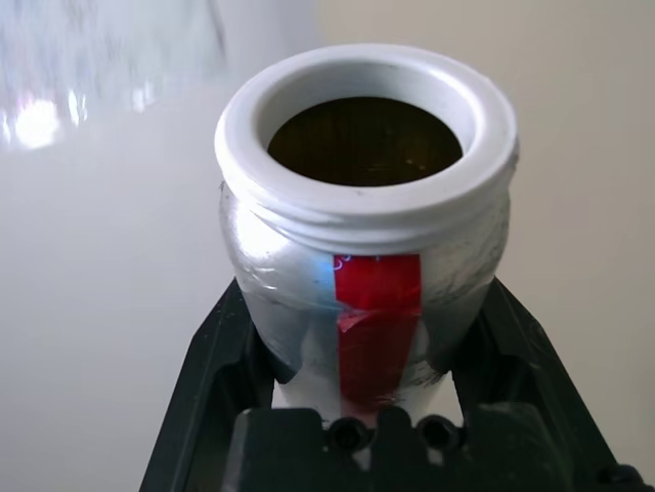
Q1. Is the surface at x=57, y=168 less than 0.2m out from the lens? (Y/N)
A1. N

Q2. Tell me the distance from the viewpoint to the surface at x=133, y=205.
A2. It's roughly 0.356m from the lens.

Q3. Give me the depth of the surface at x=176, y=202.
A3. 0.354m or so.

Q4. What distance separates the surface at x=14, y=260 from the camera?
A4. The depth is 0.363m.

